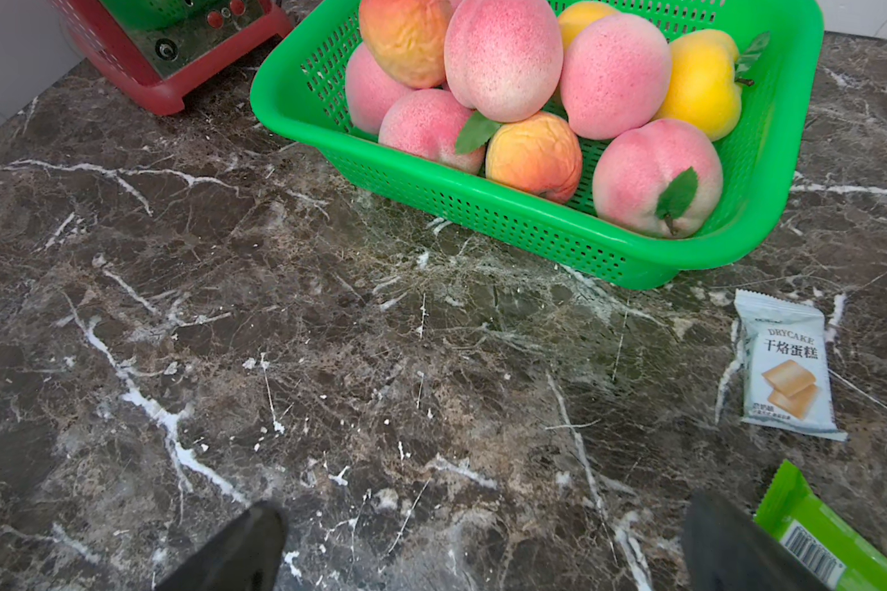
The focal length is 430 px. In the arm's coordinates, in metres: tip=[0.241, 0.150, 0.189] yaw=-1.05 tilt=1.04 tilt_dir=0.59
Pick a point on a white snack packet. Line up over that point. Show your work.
White snack packet: pixel (787, 396)
Where the gripper would land: (524, 550)
Offset right in the image ≈ 0.159 m
Offset up in the image ≈ 0.074 m
Image right, in the arm's axes = (cos(yaw), sin(yaw)) = (cos(-1.05), sin(-1.05)) = (0.498, -0.867)
Image up, in the arm's axes = (-sin(yaw), cos(yaw)) = (0.867, 0.498)
Move = offset right · image right + offset up · image up = 0.159 · (0.498, -0.867) + 0.074 · (0.867, 0.498) = (0.143, -0.101) m
Goal = tip + move = (0.241, 0.150) + (0.143, -0.101) = (0.384, 0.049) m
Distance to move = √(0.143² + (-0.101)²) = 0.175 m
Already lined up (within 0.02 m)? 0.175 ≥ 0.02, so no
